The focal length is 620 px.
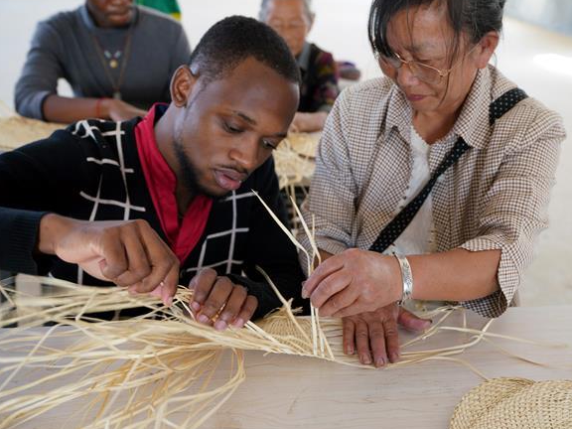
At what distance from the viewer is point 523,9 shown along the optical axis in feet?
34.6

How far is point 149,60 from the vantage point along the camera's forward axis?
2621 millimetres

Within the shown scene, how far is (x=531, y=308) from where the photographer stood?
1279 millimetres

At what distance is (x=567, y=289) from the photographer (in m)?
2.86

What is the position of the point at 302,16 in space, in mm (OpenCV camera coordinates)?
(69, -813, 2593)

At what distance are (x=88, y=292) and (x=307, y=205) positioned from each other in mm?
646

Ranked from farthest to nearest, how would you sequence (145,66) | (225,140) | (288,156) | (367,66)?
(367,66) → (145,66) → (288,156) → (225,140)

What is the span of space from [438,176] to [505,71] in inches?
243

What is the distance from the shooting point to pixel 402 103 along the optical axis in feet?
4.54

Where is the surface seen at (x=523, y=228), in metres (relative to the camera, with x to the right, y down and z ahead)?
(0.44, 0.03, 1.14)

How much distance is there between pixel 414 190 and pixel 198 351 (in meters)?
0.64

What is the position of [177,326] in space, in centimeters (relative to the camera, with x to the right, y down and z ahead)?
(-18, 19, 104)

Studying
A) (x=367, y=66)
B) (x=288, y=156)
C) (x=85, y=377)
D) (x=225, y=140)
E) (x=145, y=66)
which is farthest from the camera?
(x=367, y=66)

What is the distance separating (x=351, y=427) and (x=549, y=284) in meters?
2.28

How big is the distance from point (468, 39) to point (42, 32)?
75.2 inches

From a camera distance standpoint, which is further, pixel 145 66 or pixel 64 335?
pixel 145 66

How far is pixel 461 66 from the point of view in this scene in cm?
120

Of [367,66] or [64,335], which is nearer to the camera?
[64,335]

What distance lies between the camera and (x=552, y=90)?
6.32 meters

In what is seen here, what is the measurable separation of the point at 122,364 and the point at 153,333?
3.0 inches

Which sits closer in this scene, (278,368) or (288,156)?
(278,368)

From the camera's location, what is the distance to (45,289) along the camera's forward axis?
1.47m

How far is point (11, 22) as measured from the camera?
7.98 metres
